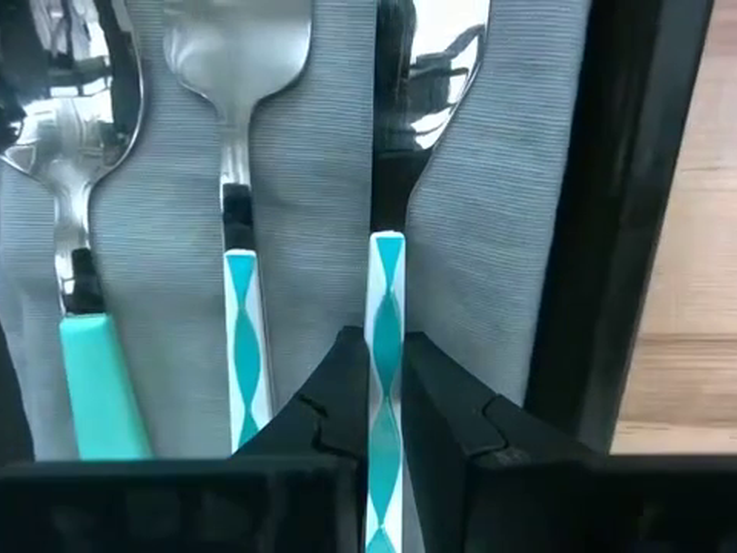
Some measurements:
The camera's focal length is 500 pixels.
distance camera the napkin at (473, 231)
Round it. ~11 centimeters
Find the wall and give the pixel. not in the image
